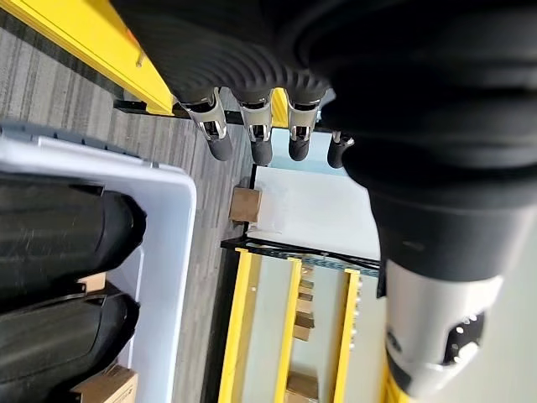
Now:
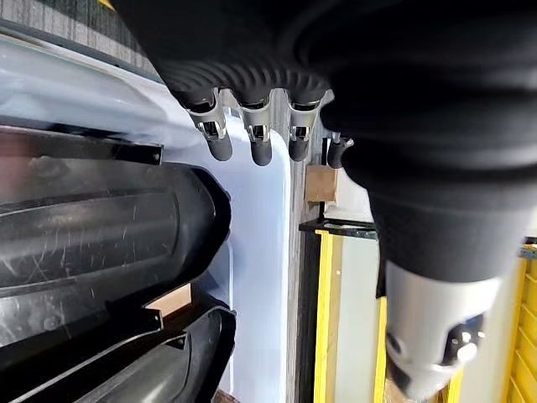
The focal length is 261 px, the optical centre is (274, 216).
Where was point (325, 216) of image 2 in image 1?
[248, 235]
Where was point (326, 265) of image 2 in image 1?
[242, 281]
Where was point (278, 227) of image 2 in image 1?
[177, 233]
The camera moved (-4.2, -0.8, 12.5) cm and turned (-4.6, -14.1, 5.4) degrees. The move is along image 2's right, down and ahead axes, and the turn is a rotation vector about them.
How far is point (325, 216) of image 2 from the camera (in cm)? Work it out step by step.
In image 1: (248, 235)
Lens distortion: small
Corrected for the turn = (248, 235) rotated by (4.6, 14.1, -5.4) degrees = (313, 213)
Shift in x = 313 − 325 = -12 px
Pixels from centre = 313 − 274 = 39 px
Depth = (focal length × move right − pixels from centre × move ahead) ÷ shift = (261 × (-4.2) − 39 × 12.5) ÷ (-12) = (-1096.2 − 487.5) ÷ (-12) = -1583.7 ÷ (-12) = 132.0 cm
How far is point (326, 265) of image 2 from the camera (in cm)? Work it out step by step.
In image 1: (242, 281)
Lens distortion: small
Corrected for the turn = (242, 281) rotated by (4.6, 14.1, -5.4) degrees = (312, 259)
Shift in x = 312 − 326 = -14 px
Pixels from centre = 312 − 274 = 38 px
Depth = (focal length × move right − pixels from centre × move ahead) ÷ shift = (261 × (-4.2) − 38 × 12.5) ÷ (-14) = (-1096.2 − 475) ÷ (-14) = -1571.2 ÷ (-14) = 112.2 cm
